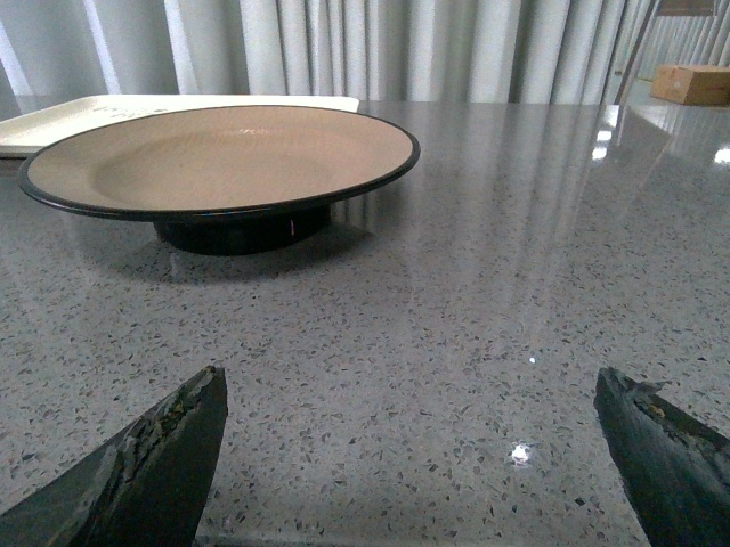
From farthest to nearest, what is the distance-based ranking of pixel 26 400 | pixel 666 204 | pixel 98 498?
pixel 666 204 → pixel 26 400 → pixel 98 498

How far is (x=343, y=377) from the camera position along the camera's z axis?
6.82 inches

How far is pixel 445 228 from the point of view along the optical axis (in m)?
0.29

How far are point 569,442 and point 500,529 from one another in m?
0.04

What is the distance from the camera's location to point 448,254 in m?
0.26

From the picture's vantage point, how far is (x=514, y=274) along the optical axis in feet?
0.79

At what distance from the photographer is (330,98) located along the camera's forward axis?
0.64m

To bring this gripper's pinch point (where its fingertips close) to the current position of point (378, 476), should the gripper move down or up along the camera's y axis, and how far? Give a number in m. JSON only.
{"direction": "down", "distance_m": 0.037}

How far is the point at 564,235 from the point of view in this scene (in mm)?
285

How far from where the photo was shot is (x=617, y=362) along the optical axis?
181mm

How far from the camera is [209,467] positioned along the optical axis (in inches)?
3.58

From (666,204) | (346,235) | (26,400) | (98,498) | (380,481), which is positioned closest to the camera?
(98,498)

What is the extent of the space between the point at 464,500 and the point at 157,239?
8.94 inches

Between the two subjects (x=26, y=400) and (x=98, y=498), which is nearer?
(x=98, y=498)

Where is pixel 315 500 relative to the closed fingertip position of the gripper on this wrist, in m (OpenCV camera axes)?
(-0.022, 0.041, 0.029)

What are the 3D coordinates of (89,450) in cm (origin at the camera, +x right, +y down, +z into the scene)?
(-8.8, 5.5, 14.4)

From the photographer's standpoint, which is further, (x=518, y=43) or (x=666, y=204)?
(x=518, y=43)

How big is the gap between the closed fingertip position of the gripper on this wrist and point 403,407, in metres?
0.07

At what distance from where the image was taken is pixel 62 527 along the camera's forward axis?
57 mm

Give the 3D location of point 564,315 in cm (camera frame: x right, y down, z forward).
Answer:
(9.2, 1.7, 21.0)

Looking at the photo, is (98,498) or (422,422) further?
(422,422)

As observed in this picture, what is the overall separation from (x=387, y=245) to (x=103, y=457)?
0.21m

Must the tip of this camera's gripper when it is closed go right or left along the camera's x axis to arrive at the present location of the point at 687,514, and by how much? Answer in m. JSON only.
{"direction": "right", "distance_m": 0.046}

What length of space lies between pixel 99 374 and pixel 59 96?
74.2cm

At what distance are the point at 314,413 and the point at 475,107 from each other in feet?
1.94

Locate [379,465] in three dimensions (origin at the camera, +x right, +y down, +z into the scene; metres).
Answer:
(0.004, 0.058, 0.140)

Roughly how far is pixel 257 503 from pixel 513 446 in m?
0.08
